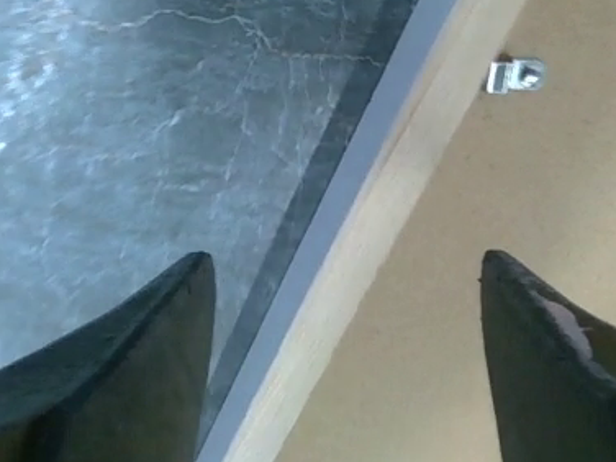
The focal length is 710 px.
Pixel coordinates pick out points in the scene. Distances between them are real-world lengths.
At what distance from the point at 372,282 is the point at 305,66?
66 millimetres

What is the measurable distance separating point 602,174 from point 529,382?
10.4 cm

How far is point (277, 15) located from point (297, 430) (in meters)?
0.135

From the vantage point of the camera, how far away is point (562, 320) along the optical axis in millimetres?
103

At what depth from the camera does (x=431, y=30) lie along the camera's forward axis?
0.161 metres

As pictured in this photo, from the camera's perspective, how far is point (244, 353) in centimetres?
21.5

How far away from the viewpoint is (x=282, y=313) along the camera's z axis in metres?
0.205

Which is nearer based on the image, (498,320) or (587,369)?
(587,369)

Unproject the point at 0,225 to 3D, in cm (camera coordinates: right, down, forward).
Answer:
(-7.6, -0.2, 18.2)

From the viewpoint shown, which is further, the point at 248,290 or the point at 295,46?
the point at 248,290

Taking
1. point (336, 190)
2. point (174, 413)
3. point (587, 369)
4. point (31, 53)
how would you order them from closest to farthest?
point (587, 369)
point (174, 413)
point (31, 53)
point (336, 190)

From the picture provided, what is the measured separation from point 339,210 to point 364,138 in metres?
0.021

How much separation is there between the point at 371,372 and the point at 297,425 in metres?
0.031

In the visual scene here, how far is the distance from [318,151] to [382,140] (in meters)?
0.017

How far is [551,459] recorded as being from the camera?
0.311ft

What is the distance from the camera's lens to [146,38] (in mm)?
159

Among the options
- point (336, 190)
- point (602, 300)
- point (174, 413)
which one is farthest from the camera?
point (602, 300)

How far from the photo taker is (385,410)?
0.761ft

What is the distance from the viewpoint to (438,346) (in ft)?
0.714

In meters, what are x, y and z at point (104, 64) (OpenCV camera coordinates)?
(-0.046, -0.038, 0.162)

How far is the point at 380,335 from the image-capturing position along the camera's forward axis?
21.2 centimetres

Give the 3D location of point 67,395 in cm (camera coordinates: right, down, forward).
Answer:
(-2.6, 1.8, 8.1)

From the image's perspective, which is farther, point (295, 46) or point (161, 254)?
point (161, 254)
